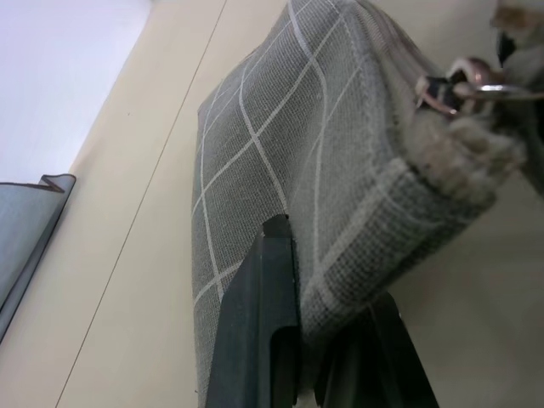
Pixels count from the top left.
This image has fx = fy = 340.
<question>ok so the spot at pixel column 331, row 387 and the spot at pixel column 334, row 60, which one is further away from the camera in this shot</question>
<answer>The spot at pixel column 334, row 60.</answer>
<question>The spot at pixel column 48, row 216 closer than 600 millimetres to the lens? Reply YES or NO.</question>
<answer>YES.</answer>
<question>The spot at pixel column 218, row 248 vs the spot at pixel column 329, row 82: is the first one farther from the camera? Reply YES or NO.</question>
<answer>YES.</answer>
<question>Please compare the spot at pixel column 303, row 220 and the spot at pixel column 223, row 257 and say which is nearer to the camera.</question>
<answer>The spot at pixel column 303, row 220.</answer>
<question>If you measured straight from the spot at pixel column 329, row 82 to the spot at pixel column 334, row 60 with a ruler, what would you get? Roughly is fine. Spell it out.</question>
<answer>Six millimetres.</answer>
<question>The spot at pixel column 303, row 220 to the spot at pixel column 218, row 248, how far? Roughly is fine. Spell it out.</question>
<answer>Fifty millimetres.</answer>
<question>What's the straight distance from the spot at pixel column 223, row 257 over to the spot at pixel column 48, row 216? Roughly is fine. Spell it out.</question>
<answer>Three hundred seventy-one millimetres.</answer>
